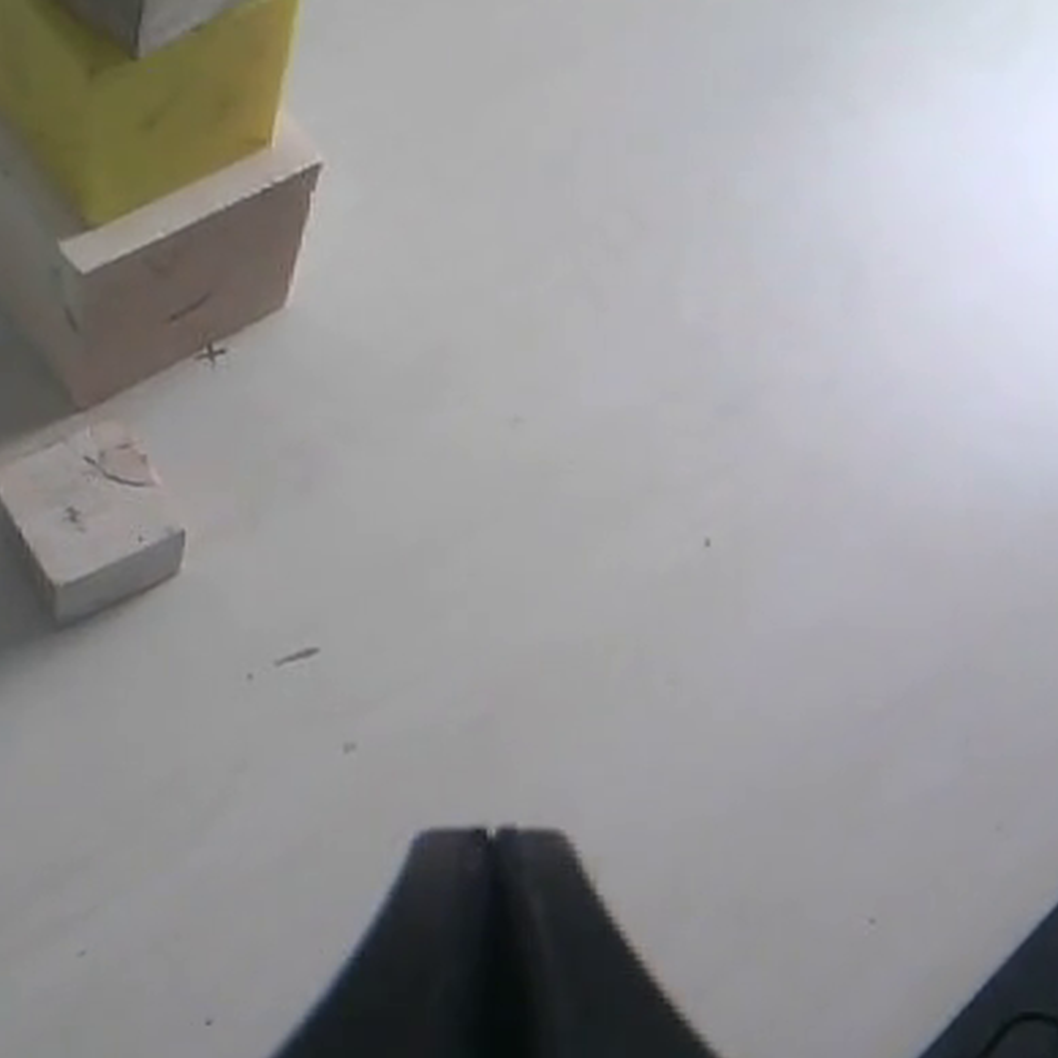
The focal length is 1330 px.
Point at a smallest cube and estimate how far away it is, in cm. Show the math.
Location: (80, 504)
Endpoints: (51, 446), (124, 598)
Span in pixels = √((124 - 51)² + (598 - 446)²) = 169 px
Actual span ≈ 4.9 cm
Distance from the camera = focal length · actual span / span in pixels = 1330 · 4.9 / 169 = 38.6 cm
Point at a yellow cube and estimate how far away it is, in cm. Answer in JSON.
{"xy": [123, 129], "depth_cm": 32.7}
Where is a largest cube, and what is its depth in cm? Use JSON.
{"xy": [118, 300], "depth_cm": 37.4}
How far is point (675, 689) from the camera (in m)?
0.44
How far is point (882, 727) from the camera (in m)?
0.46
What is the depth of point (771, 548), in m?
0.47
